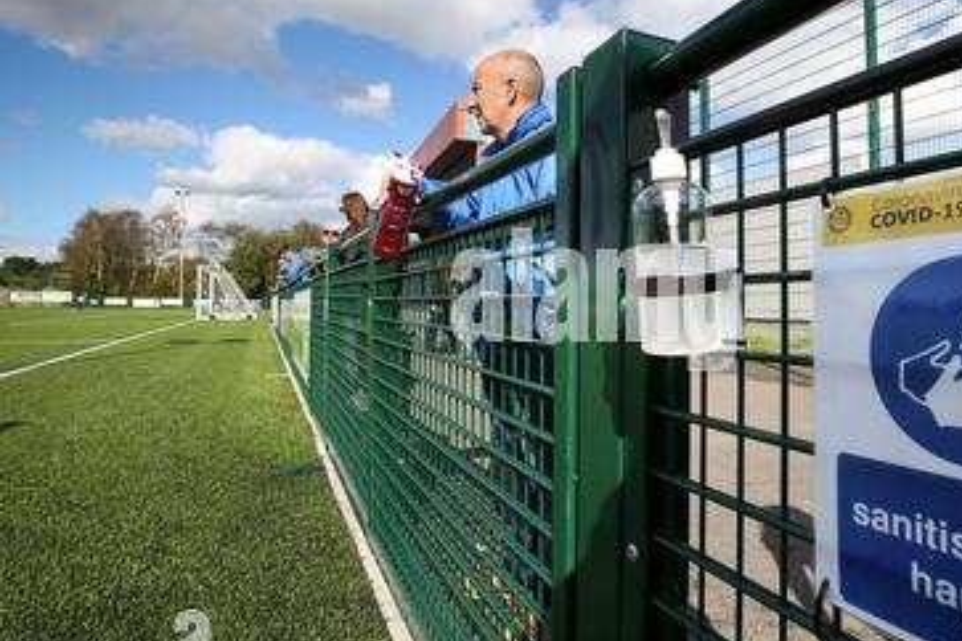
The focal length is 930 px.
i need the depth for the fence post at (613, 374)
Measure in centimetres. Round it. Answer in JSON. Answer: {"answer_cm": 109}
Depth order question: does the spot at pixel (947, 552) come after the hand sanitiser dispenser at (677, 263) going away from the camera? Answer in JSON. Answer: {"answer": false}
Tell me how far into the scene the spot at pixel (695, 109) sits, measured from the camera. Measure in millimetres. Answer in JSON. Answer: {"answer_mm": 1059}
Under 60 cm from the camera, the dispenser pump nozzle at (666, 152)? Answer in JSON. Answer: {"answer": false}
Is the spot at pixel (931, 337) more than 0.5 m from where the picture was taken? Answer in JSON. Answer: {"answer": true}
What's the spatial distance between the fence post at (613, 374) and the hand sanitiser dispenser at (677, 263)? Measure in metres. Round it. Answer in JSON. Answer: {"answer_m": 0.22}
